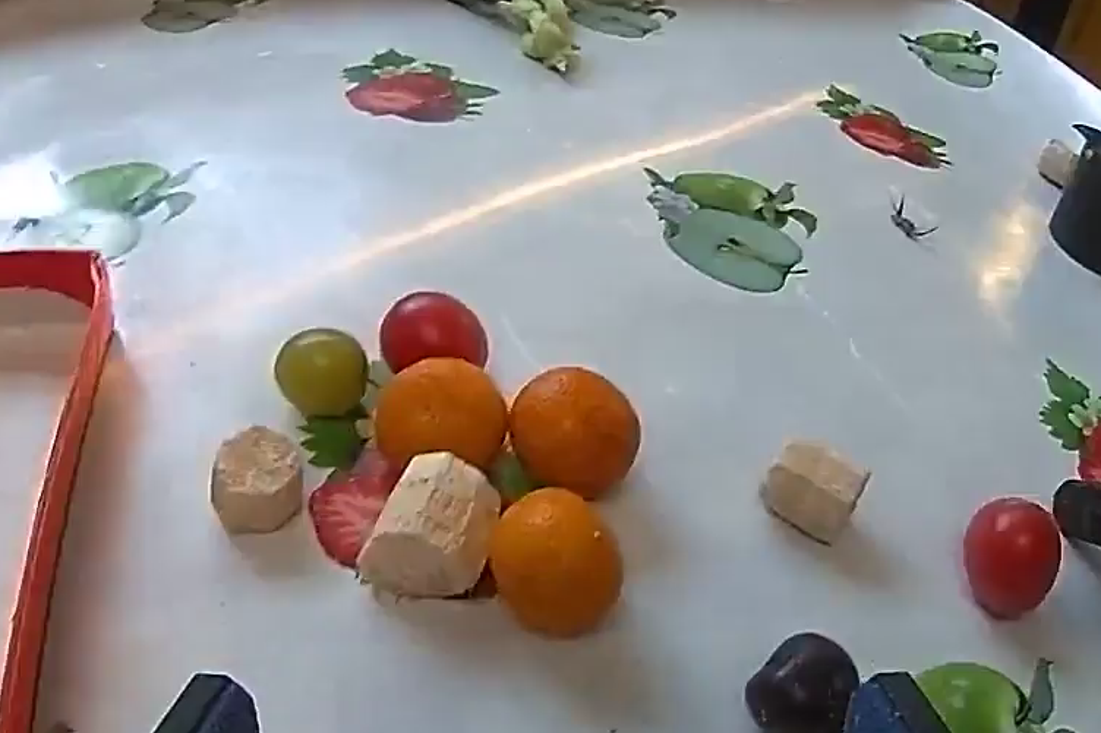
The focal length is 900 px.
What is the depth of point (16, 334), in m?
0.22
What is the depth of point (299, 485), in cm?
20.2
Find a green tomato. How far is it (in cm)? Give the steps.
Position in the image: (321, 365)
Opposite edges: (274, 372), (366, 372)
Size in pixels = 366 − 274 = 92 px
Real size ≈ 2.3 cm
Distance = focal length × real size / size in pixels = 900 × 2.3 / 92 = 22.5 cm
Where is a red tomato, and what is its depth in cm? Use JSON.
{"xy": [1013, 543], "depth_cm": 19.1}
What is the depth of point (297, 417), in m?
0.22
